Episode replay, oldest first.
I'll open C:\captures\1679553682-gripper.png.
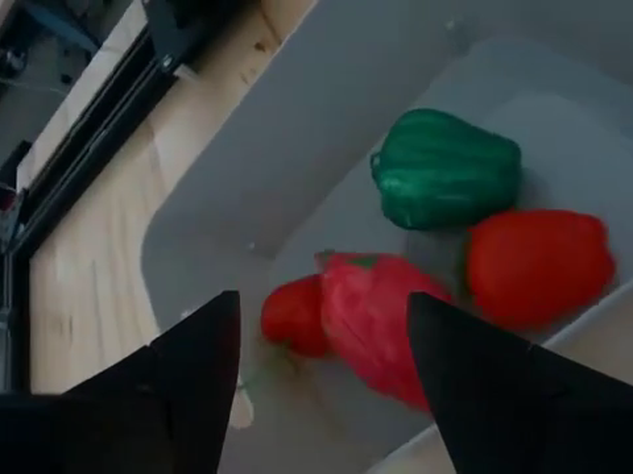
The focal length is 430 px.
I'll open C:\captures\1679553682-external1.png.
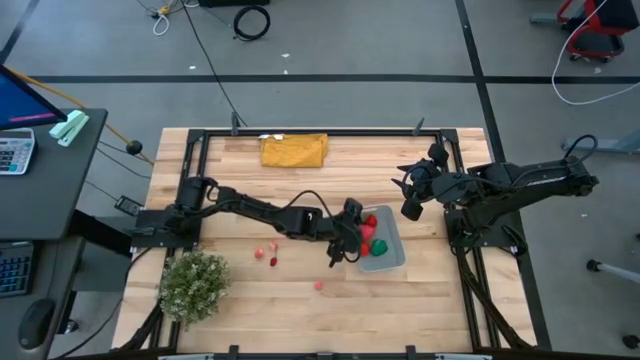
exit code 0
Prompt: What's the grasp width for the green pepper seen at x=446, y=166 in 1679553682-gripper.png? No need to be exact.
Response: The real width of the green pepper seen at x=446, y=166 in 1679553682-gripper.png is roughly 57 millimetres.

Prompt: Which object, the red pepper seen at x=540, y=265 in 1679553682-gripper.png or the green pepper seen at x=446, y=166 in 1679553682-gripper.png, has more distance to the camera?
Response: Of the red pepper seen at x=540, y=265 in 1679553682-gripper.png and the green pepper seen at x=446, y=166 in 1679553682-gripper.png, the one farther from the camera is the green pepper.

